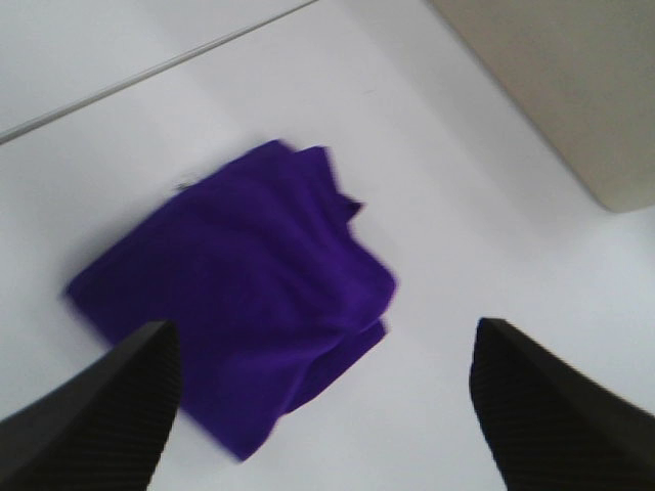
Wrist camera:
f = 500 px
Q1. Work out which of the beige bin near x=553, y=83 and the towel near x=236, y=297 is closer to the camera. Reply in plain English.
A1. Looking at the beige bin near x=553, y=83 and the towel near x=236, y=297, what sits nearer the lens is the towel.

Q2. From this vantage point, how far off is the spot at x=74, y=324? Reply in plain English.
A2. The depth of the spot at x=74, y=324 is 11.4 inches.

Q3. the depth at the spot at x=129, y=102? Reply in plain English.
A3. The spot at x=129, y=102 has a depth from the camera of 13.3 inches.

